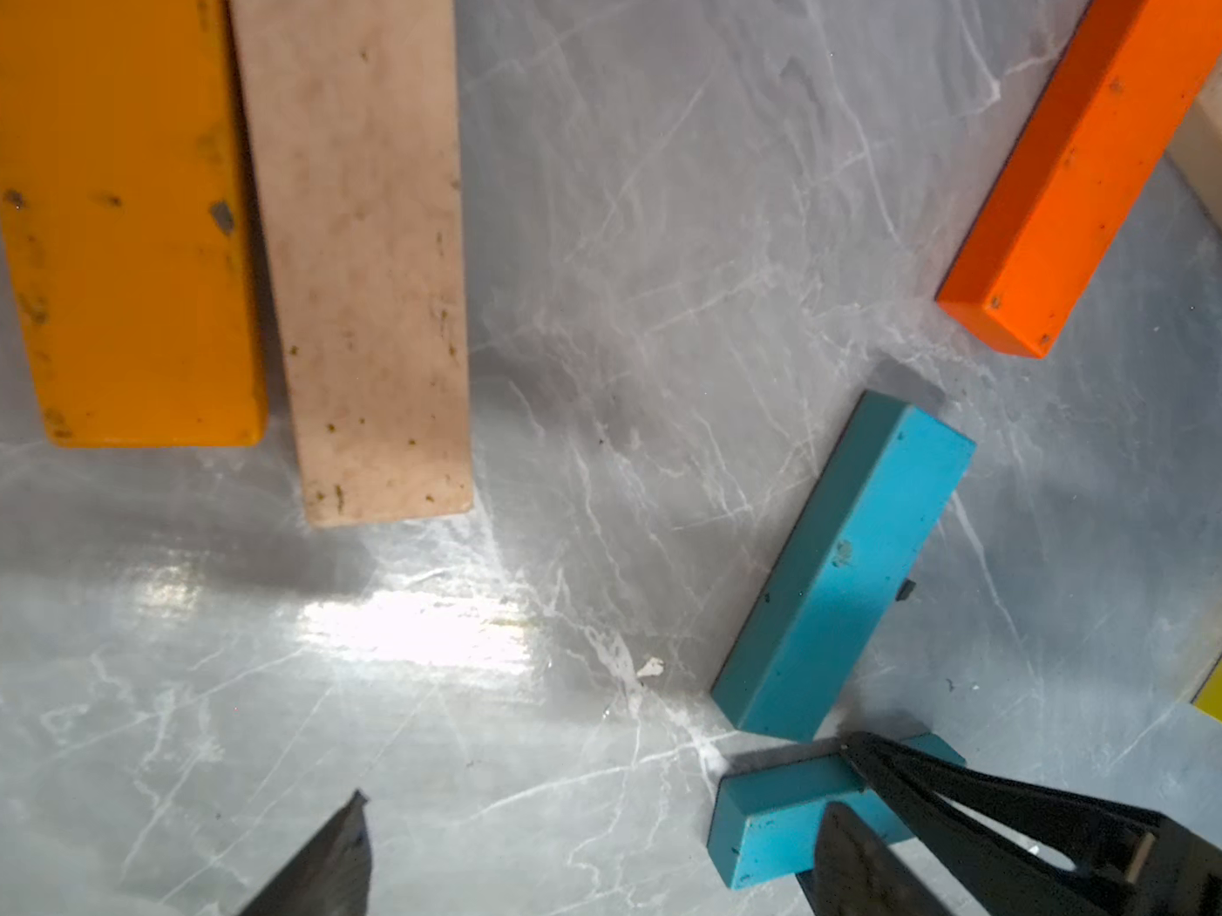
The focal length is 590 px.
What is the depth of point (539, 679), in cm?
14.8
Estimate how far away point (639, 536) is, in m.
0.143
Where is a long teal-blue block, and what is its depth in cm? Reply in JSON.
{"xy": [898, 461], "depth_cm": 14.3}
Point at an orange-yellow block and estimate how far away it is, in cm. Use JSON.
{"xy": [102, 76], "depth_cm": 7.5}
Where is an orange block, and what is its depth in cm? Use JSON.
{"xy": [1148, 44], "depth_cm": 12.6}
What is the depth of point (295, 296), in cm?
9.1
